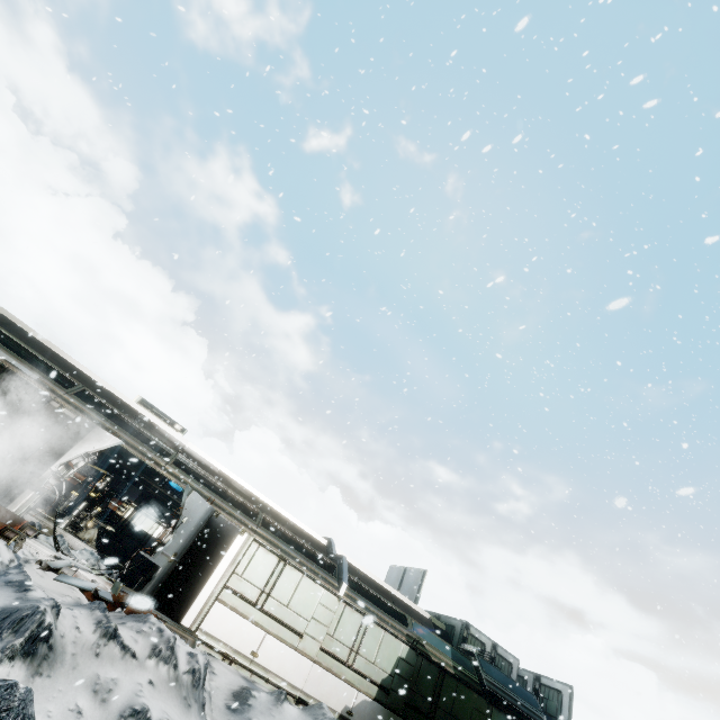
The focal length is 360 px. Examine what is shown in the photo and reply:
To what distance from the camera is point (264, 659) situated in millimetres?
10359

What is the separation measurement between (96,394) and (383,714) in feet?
45.0

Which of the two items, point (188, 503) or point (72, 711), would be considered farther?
point (188, 503)

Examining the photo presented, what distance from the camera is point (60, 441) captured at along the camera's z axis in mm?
9688

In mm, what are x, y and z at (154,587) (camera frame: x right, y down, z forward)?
(-5529, 6135, 9695)

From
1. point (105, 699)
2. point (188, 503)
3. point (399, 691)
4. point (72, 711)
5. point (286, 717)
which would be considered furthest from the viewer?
point (399, 691)

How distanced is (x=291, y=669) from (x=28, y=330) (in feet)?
47.5

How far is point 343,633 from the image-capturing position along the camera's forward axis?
38.2 ft

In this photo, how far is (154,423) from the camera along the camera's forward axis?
13711 millimetres

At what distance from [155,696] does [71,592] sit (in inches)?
132

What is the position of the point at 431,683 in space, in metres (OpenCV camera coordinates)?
(2.47, 11.20, 12.47)

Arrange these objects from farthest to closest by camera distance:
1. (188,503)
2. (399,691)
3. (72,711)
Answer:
(399,691)
(188,503)
(72,711)

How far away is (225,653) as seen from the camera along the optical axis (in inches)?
392

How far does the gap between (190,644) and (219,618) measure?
115cm

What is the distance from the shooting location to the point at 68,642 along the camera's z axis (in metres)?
5.68

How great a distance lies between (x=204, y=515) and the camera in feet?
35.5

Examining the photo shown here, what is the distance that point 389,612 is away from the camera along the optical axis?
17.9m

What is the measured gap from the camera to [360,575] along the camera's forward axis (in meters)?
15.2

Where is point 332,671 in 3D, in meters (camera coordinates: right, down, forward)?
(-0.85, 9.59, 11.10)

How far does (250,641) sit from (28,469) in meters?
7.57

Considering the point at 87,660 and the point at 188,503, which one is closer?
the point at 87,660

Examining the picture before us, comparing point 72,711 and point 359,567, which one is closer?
point 72,711

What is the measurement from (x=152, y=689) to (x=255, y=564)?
16.5 feet
